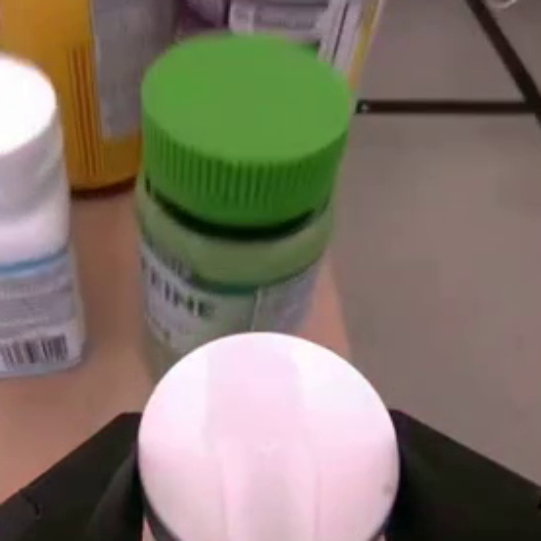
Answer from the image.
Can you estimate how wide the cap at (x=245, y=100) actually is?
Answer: 4.0 centimeters.
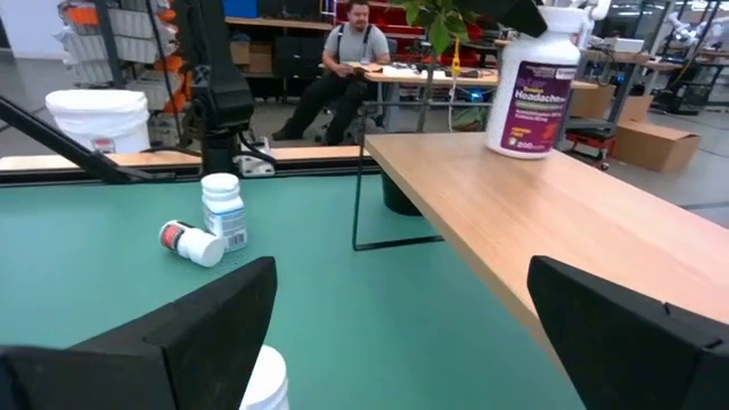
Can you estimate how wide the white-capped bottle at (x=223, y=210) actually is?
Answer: 4.5 centimeters.
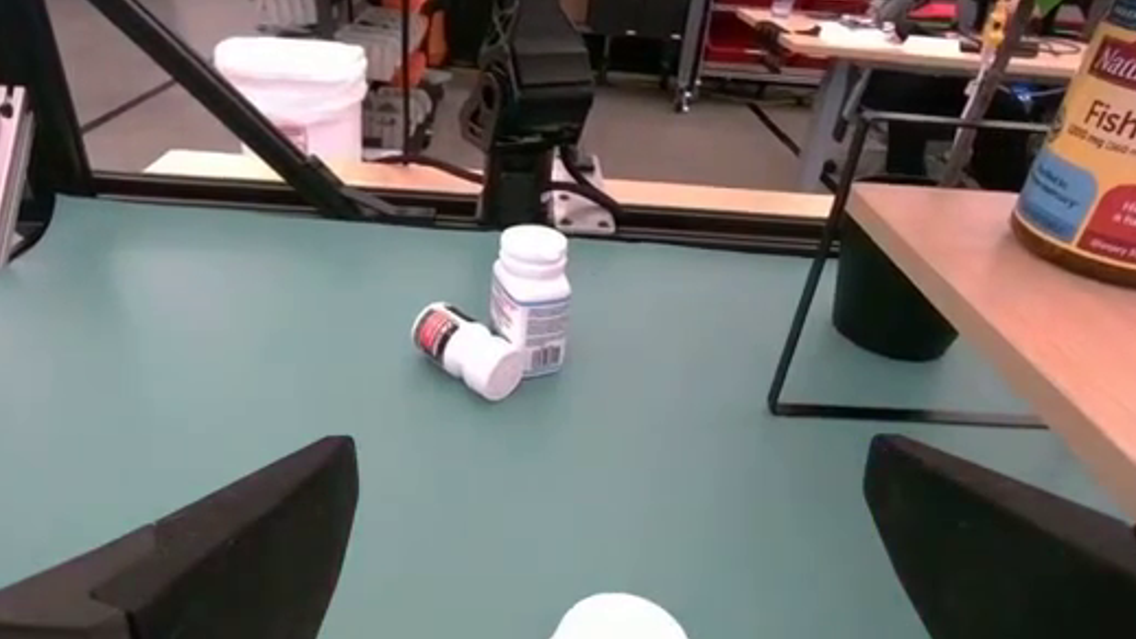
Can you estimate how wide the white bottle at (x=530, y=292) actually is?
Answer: 4.6 centimeters.
